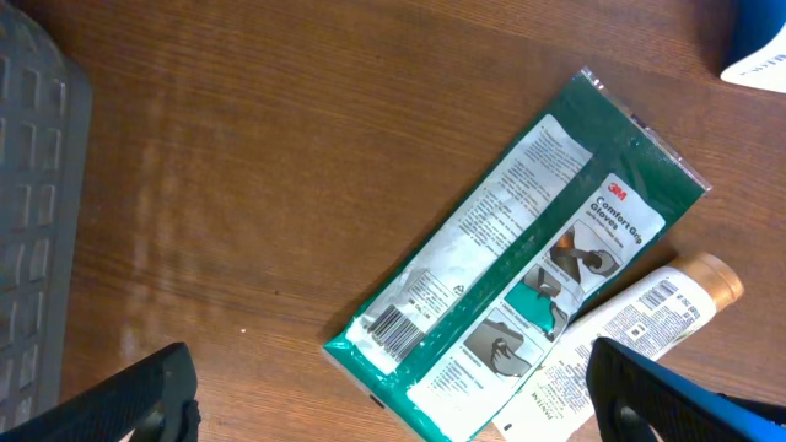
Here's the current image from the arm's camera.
Sorting by position in the frame with the lowest in the image listed first, which of the package at pixel (656, 313) or the thin green packet at pixel (587, 188) comes first?
=> the package
If a wipe transition reveals the image starting from the right edge, is the gripper revealed after or before the thin green packet at pixel (587, 188)?
=> after
